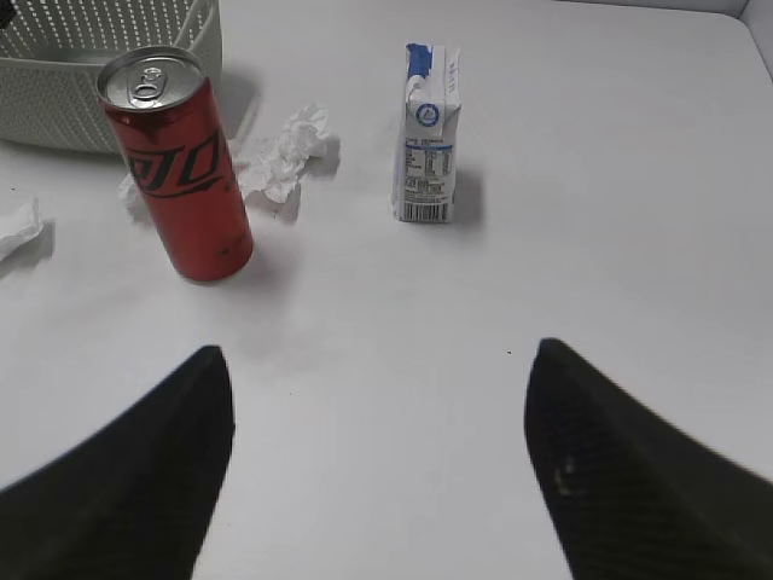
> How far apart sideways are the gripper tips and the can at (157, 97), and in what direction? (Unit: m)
Just about 0.106 meters left.
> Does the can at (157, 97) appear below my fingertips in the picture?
No.
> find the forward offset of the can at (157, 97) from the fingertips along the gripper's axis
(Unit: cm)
20.3 centimeters ahead.
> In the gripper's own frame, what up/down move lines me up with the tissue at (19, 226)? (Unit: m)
The gripper should go 0.067 meters down.
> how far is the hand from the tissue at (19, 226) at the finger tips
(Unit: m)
Something like 0.376 meters.
